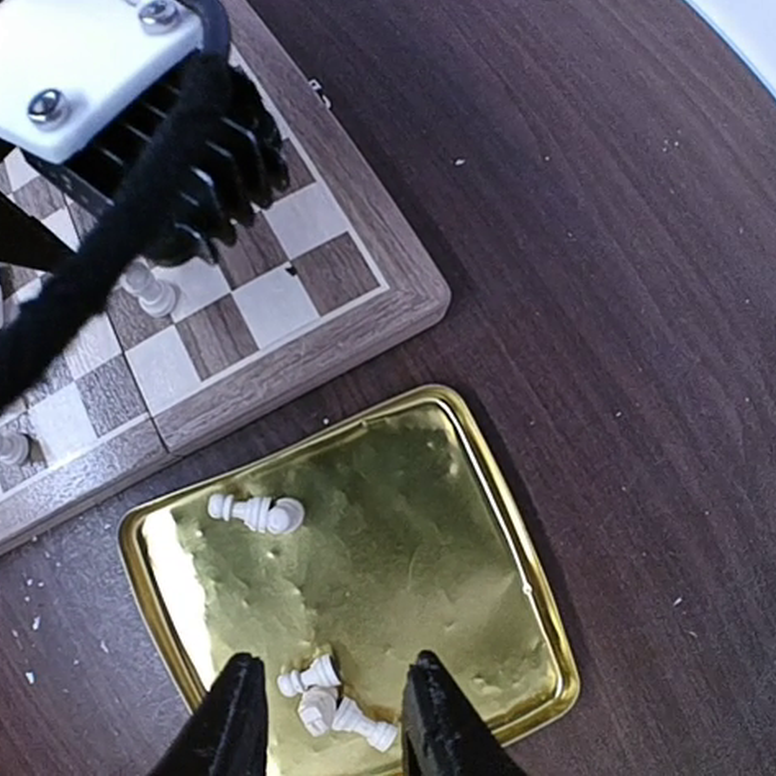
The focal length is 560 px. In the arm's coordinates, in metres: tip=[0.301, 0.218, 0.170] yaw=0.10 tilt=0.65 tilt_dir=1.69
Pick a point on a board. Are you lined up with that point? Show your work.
Board: pixel (321, 285)
Spot straight below the gripper: (339, 577)
Gap right in the picture ~ -0.005 m
Gap up in the picture ~ 0.128 m
Picture right, in the arm's axes = (cos(yaw), sin(yaw)) = (cos(0.10), sin(0.10)) = (0.995, 0.100)
Picture up, in the arm's axes = (-sin(yaw), cos(yaw)) = (-0.100, 0.995)
Move = gap right * picture right + gap up * picture up = -0.005 * (0.995, 0.100) + 0.128 * (-0.100, 0.995) = (-0.018, 0.127) m
Goal = tip + move = (0.301, 0.218) + (-0.018, 0.127) = (0.283, 0.345) m
Distance to move = sqrt((-0.018)**2 + 0.127**2) = 0.128 m
Lined up (within 0.02 m)? 0.128 >= 0.02, so no
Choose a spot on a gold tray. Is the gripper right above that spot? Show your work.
Gold tray: pixel (411, 559)
Spot straight below the gripper: (339, 577)
Gap right in the picture ~ 0.033 m
Gap up in the picture ~ 0.008 m
Picture right, in the arm's axes = (cos(yaw), sin(yaw)) = (cos(0.10), sin(0.10)) = (0.995, 0.100)
Picture up, in the arm's axes = (-sin(yaw), cos(yaw)) = (-0.100, 0.995)
Move = gap right * picture right + gap up * picture up = 0.033 * (0.995, 0.100) + 0.008 * (-0.100, 0.995) = (0.032, 0.011) m
Goal = tip + move = (0.301, 0.218) + (0.032, 0.011) = (0.333, 0.229) m
Distance to move = sqrt(0.032**2 + 0.011**2) = 0.034 m
Lined up (within 0.02 m)? 0.034 >= 0.02, so no
